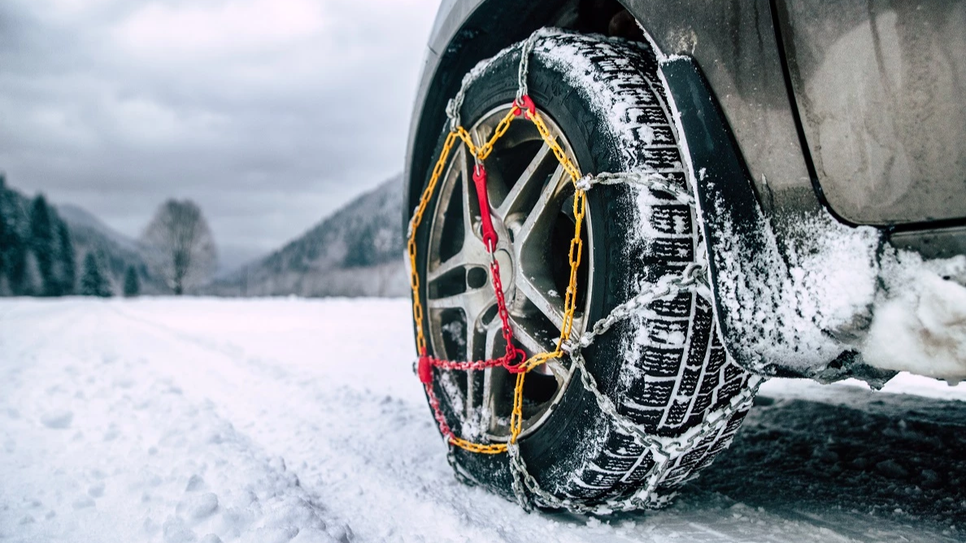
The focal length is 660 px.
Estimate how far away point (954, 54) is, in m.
0.62
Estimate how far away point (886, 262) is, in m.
0.67
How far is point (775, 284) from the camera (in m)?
0.74
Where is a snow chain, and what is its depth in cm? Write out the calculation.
Location: (565, 343)
Endpoints: (468, 76), (623, 509)
Apparent size = √((623 − 468)² + (509 − 76)²) = 460 px
True size ≈ 65.9 cm
Distance from the camera = focal length × true size / apparent size = 660 × 65.9 / 460 = 94.6 cm
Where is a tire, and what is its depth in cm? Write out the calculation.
Location: (622, 262)
Endpoints: (591, 39), (618, 498)
Apparent size = √((618 − 591)² + (498 − 39)²) = 460 px
True size ≈ 63.1 cm
Distance from the camera = focal length × true size / apparent size = 660 × 63.1 / 460 = 90.5 cm
